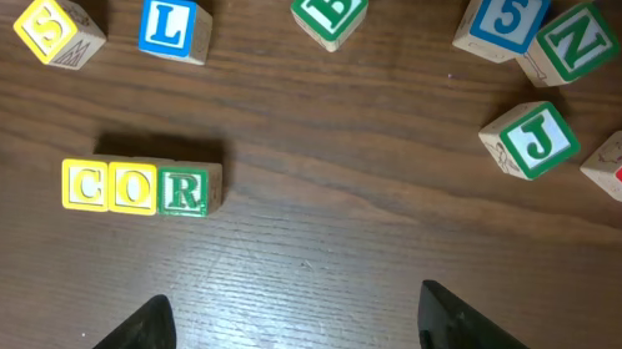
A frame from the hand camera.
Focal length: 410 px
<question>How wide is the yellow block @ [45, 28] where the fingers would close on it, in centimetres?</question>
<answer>That'd be about 3.0 cm.</answer>
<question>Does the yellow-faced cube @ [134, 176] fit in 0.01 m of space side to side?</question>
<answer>No.</answer>
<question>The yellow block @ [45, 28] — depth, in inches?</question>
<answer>Roughly 9.0 in from the viewpoint.</answer>
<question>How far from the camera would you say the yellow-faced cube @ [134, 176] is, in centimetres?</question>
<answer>23.4 cm, roughly.</answer>
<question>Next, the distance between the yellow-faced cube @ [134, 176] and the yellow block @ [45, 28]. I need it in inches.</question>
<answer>Around 3.9 in.</answer>
